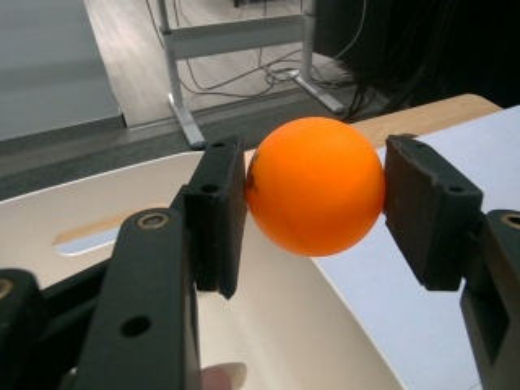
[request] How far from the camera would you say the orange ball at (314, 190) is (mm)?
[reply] 105 mm
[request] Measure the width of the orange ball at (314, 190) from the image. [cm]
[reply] 4 cm
